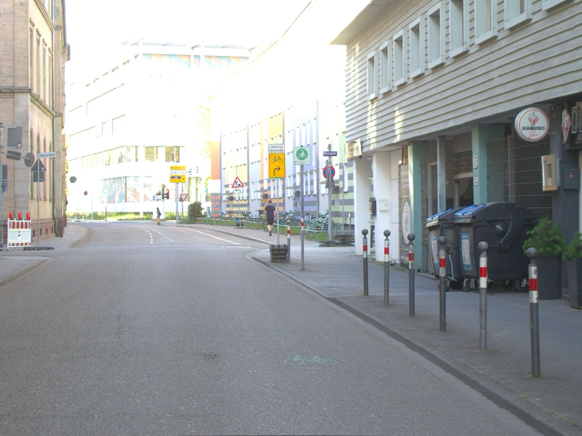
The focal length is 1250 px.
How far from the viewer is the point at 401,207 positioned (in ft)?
110

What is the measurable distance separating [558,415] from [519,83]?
11.6 metres

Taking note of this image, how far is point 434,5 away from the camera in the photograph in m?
26.5

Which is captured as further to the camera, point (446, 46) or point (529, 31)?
point (446, 46)

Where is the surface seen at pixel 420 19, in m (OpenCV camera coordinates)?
(2.90, -4.42, 27.93)

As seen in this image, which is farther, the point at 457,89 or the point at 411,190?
the point at 411,190

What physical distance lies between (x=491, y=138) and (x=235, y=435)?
15.2 metres

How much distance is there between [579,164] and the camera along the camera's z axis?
18.3 meters

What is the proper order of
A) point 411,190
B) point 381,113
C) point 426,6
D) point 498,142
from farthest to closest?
point 381,113
point 411,190
point 426,6
point 498,142

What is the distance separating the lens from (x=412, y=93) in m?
29.0

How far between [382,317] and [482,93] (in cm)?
688

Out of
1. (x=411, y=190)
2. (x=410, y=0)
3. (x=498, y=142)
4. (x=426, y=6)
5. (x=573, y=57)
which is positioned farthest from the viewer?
(x=411, y=190)

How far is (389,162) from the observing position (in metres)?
33.5

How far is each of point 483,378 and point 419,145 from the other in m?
18.4

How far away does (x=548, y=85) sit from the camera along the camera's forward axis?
18490 mm

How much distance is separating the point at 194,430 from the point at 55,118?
47.5m

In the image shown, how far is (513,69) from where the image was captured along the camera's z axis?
2027cm

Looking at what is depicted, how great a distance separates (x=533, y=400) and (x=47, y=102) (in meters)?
42.9

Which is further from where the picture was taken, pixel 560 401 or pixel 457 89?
pixel 457 89

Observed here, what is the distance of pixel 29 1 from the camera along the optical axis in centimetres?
4790

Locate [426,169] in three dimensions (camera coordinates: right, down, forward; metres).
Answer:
(3.11, -1.11, 28.69)

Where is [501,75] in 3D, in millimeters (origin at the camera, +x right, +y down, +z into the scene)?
(3558, -2407, 21168)

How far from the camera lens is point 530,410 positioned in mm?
9356
